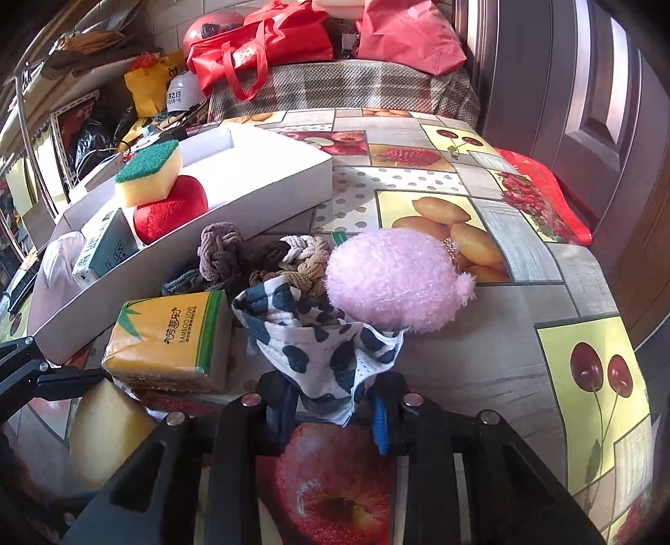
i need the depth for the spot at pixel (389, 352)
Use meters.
0.095
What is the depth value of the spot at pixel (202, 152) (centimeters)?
32.2
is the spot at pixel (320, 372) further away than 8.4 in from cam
No
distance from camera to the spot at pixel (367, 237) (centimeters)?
13.4
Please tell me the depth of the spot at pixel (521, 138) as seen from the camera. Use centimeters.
48.9
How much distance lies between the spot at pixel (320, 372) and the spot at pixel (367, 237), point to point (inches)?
2.9
